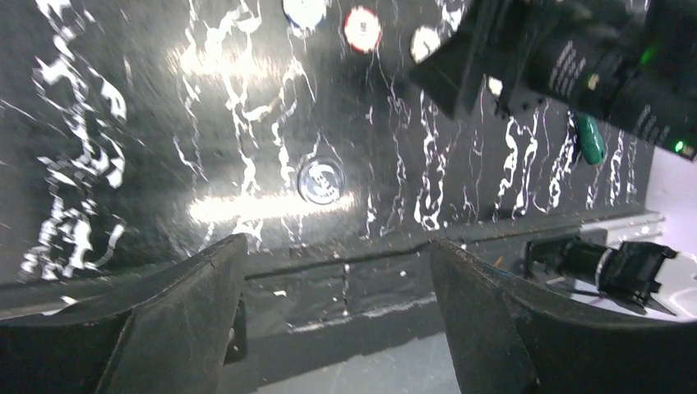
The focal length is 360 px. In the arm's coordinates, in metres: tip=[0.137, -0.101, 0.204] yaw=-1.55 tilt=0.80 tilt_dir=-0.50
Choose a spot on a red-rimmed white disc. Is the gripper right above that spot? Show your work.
Red-rimmed white disc: pixel (362, 28)
Spot straight below the gripper: (239, 179)
Gap right in the picture ≈ 0.124 m
Gap up in the picture ≈ 0.141 m
Picture right, in the arm's axes = (cos(yaw), sin(yaw)) = (cos(-1.55), sin(-1.55)) = (0.021, -1.000)
Picture up, in the arm's axes = (-sin(yaw), cos(yaw)) = (1.000, 0.021)
Move = gap right * picture right + gap up * picture up = 0.124 * (0.021, -1.000) + 0.141 * (1.000, 0.021) = (0.144, -0.121) m
Target = tip + move = (0.137, -0.101) + (0.144, -0.121) = (0.281, -0.222) m
Distance to move = sqrt(0.144^2 + (-0.121)^2) = 0.188 m
Lined up (within 0.02 m)? 0.188 >= 0.02, so no
